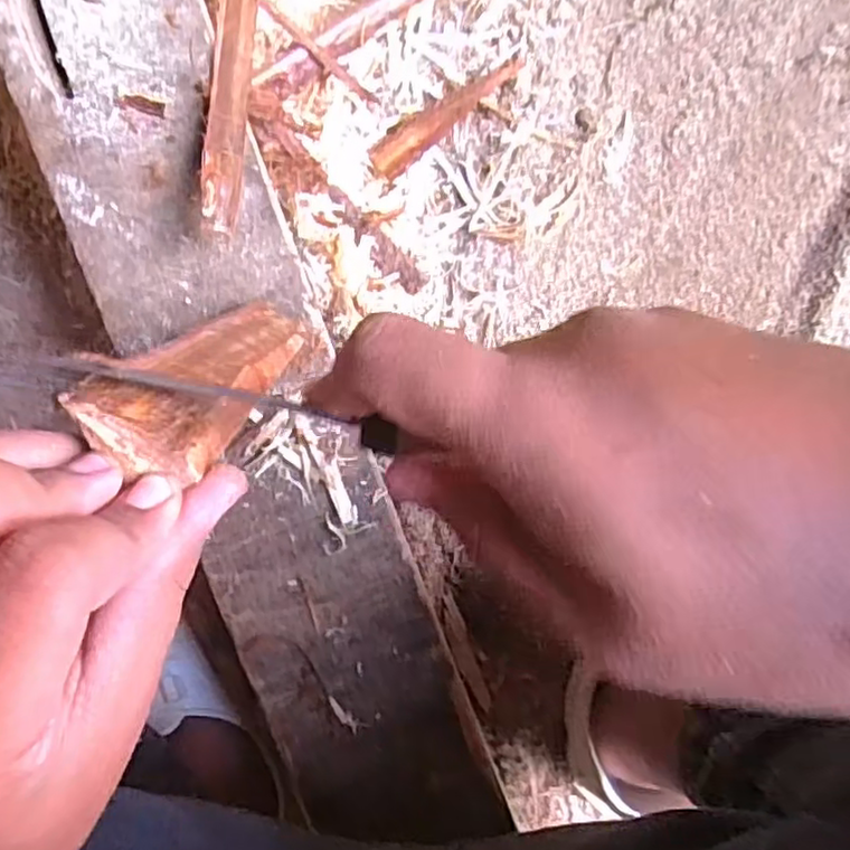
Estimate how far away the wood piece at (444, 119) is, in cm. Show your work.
Edge pixels: (377, 178), (516, 59)
Actual size ≈ 12.4 cm
Apparent size = √((516 - 377)² + (178 - 59)²) = 183 px
Focal length ≈ 730 px
Depth = focal length × actual size / apparent size = 730 × 12.4 / 183 = 49.5 cm
